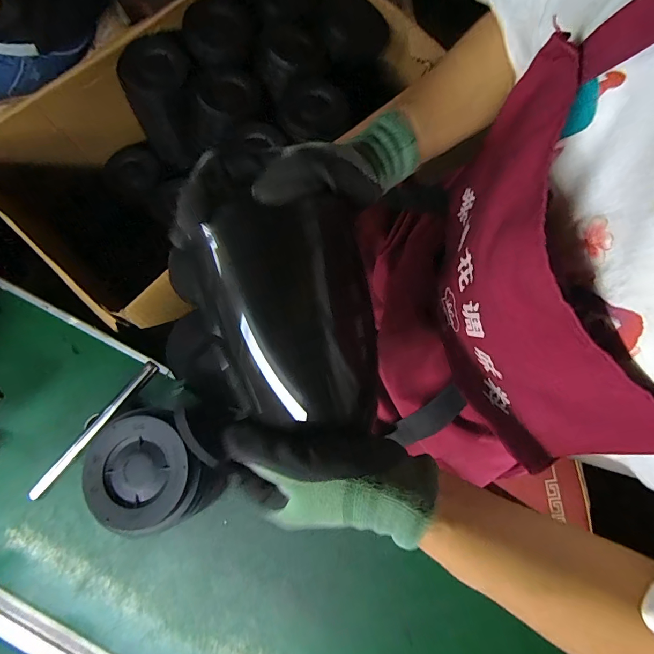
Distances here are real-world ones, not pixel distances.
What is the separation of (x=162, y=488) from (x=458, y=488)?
0.288 m

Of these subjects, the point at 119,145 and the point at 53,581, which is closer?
the point at 53,581

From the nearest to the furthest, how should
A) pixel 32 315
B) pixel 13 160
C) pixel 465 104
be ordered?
pixel 465 104 → pixel 32 315 → pixel 13 160

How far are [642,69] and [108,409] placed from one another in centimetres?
56.5

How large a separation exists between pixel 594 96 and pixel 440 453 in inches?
14.00

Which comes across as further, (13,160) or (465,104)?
(13,160)

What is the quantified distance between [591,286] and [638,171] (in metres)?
0.055

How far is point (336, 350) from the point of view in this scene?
14.52 inches

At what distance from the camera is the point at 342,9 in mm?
721

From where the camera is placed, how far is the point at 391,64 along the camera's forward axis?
749 mm

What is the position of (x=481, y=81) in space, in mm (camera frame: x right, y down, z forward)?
(126, -199, 315)

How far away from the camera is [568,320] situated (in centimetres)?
18.8

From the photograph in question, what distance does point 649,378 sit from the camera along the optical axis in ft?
0.580

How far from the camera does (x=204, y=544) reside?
0.518 metres

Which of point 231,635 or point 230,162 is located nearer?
point 230,162

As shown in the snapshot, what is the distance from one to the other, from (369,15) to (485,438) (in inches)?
30.42

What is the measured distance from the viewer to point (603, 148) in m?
0.195

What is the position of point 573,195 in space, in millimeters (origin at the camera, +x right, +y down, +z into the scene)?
(134, -71, 211)

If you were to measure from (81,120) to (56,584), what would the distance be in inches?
28.63

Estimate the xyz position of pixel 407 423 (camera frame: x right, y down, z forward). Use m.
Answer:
(0.092, 0.111, 0.447)

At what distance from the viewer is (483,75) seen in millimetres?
314

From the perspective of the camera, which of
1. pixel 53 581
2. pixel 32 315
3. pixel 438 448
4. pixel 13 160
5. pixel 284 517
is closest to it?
pixel 284 517

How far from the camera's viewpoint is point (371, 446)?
0.275m
